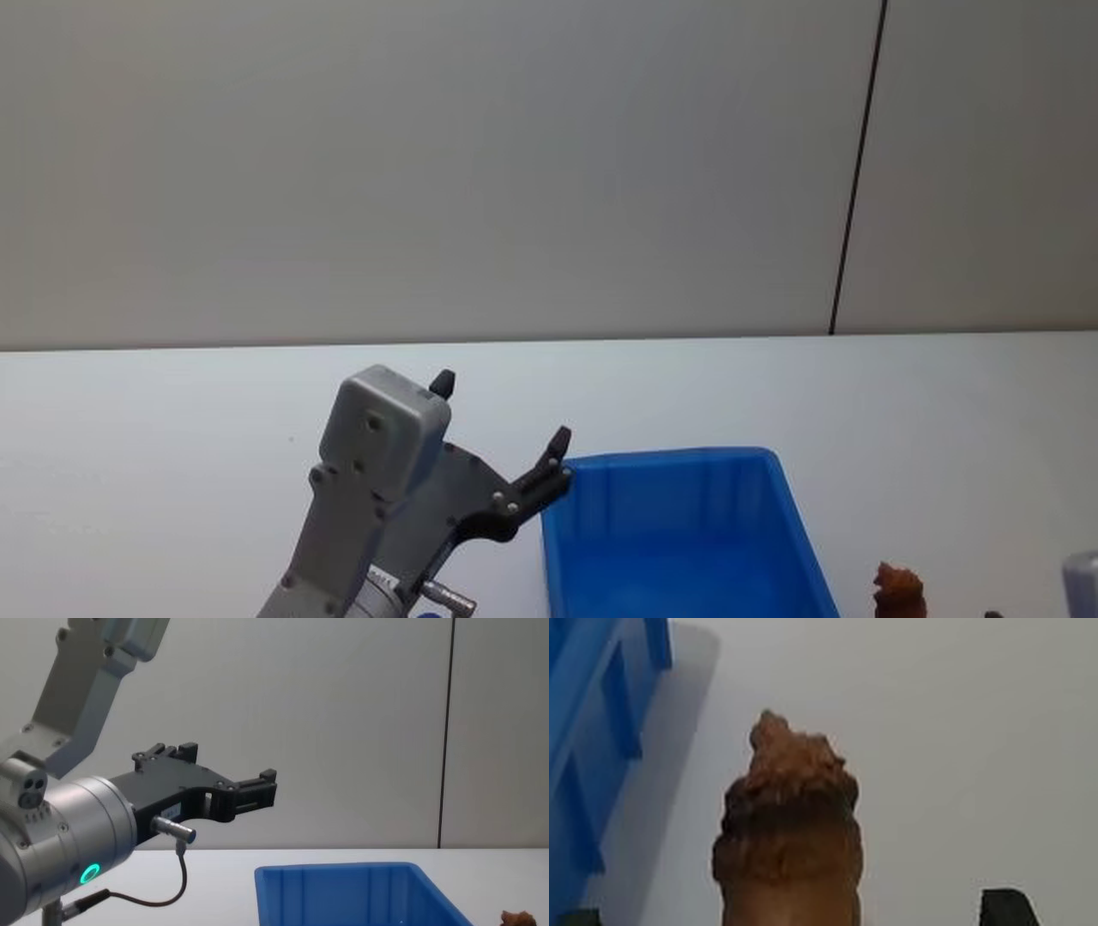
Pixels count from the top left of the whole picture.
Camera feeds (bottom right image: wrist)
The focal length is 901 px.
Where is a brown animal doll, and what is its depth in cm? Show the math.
Location: (787, 912)
Edges: (723, 911), (859, 911)
Apparent size = 859 − 723 = 136 px
Actual size ≈ 3.0 cm
Depth = focal length × actual size / apparent size = 901 × 3.0 / 136 = 19.9 cm
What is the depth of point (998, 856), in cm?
26.5
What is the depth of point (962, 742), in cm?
30.1
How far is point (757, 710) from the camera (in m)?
0.315
